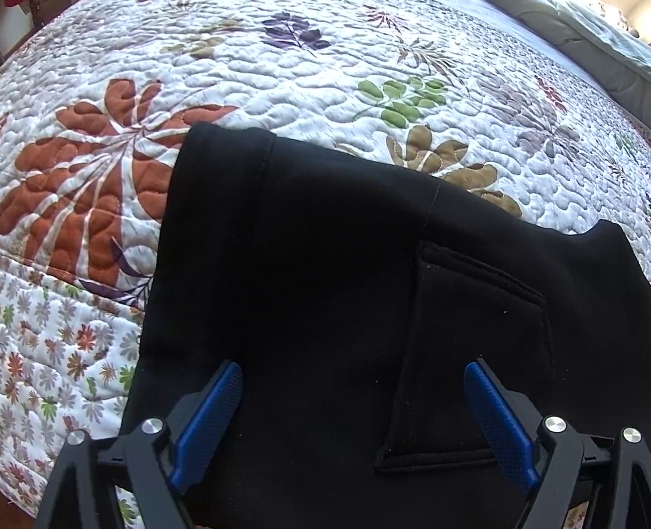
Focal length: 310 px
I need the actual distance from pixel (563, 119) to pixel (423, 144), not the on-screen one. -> 11.1 in
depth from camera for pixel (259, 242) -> 4.2 in
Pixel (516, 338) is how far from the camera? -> 5.0 in
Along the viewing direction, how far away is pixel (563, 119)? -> 11.0 in
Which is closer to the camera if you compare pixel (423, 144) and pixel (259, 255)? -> pixel (259, 255)
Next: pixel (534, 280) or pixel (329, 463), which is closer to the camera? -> pixel (329, 463)
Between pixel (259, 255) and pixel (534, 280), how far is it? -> 5.5 in
